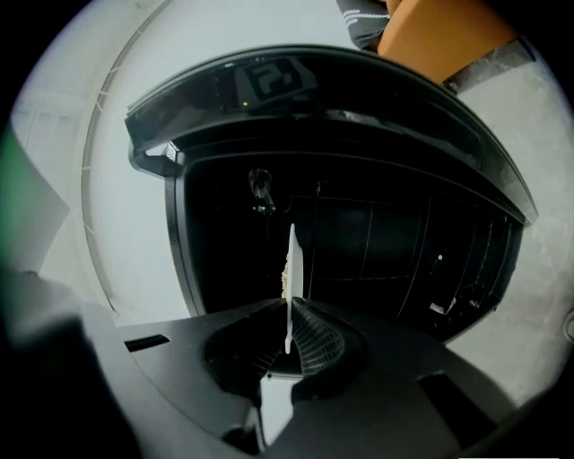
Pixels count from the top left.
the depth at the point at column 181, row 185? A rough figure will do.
around 5 inches

